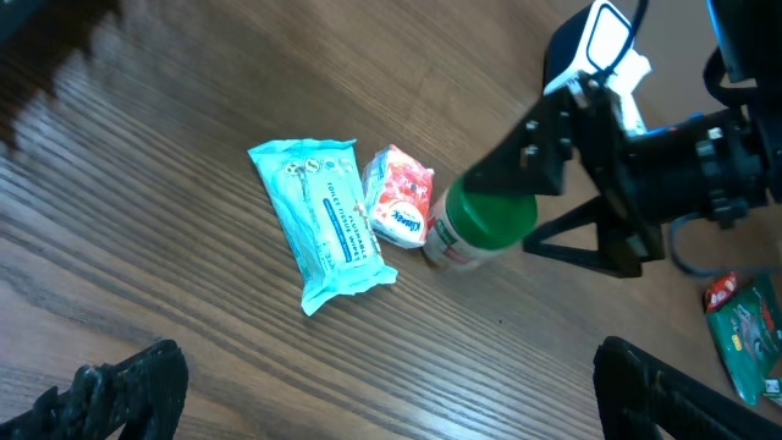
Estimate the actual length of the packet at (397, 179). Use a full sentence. Physically, the packet at (397, 179) is about 75 millimeters in length.
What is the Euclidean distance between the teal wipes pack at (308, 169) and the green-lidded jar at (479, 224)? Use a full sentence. The Euclidean distance from the teal wipes pack at (308, 169) to the green-lidded jar at (479, 224) measures 129 millimeters.
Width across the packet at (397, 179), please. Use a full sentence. To grasp the packet at (397, 179), the gripper must open about 53 millimeters.
